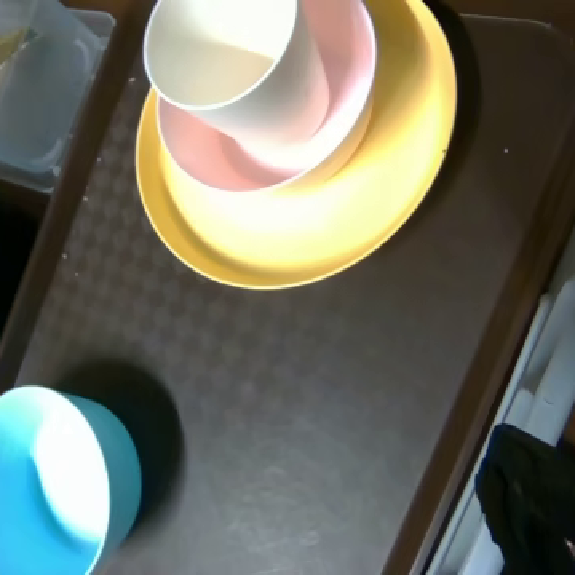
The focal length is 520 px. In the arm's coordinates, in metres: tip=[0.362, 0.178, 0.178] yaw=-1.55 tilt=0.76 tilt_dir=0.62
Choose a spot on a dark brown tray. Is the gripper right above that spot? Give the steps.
Dark brown tray: at (334, 377)
Spot straight below the gripper: (395, 415)
Error right in the image ≈ -0.030 m
Error up in the image ≈ 0.019 m
Image right, in the arm's axes = (cos(yaw), sin(yaw)) = (cos(-1.55), sin(-1.55)) = (0.021, -1.000)
Image up, in the arm's axes = (-sin(yaw), cos(yaw)) = (1.000, 0.021)
Move = error right × image right + error up × image up = -0.030 × (0.021, -1.000) + 0.019 × (1.000, 0.021) = (0.018, 0.030) m
Target = tip + move = (0.362, 0.178) + (0.018, 0.030) = (0.380, 0.208) m
Distance to move = √(0.018² + 0.030²) = 0.035 m
Lined up (within 0.02 m)? 0.035 ≥ 0.02, so no
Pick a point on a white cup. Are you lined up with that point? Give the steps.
White cup: at (230, 48)
Spot straight below the gripper: (395, 415)
Error right in the image ≈ -0.048 m
Error up in the image ≈ 0.162 m
Image right, in the arm's axes = (cos(yaw), sin(yaw)) = (cos(-1.55), sin(-1.55)) = (0.021, -1.000)
Image up, in the arm's axes = (-sin(yaw), cos(yaw)) = (1.000, 0.021)
Move = error right × image right + error up × image up = -0.048 × (0.021, -1.000) + 0.162 × (1.000, 0.021) = (0.161, 0.051) m
Target = tip + move = (0.362, 0.178) + (0.161, 0.051) = (0.523, 0.229) m
Distance to move = √(0.161² + 0.051²) = 0.169 m
Lined up (within 0.02 m)? 0.169 ≥ 0.02, so no
